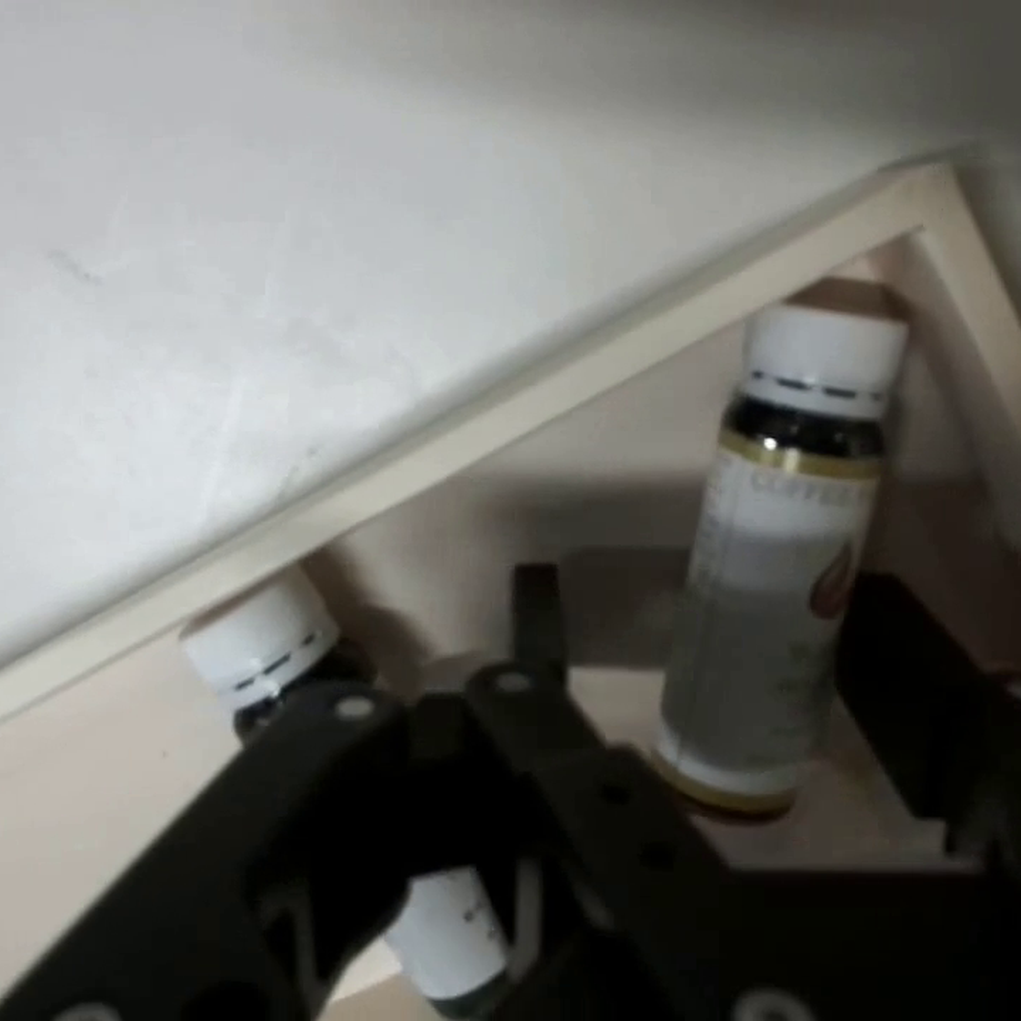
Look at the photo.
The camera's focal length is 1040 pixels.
Prompt: If the robot shifts sideways to the camera's right, does it go away from or toward the bottle seen at (794, 477)?
Response: toward

Prompt: If air were blown at the bottle seen at (794, 477) from the outside inward toward the photo's middle, which way would the bottle seen at (794, 477) be pushed, left or right?
Response: left

Prompt: Scrolling through this picture from its lower end, which of the cap seen at (260, 640) or the bottle seen at (794, 477) do you come across first?
Response: the cap

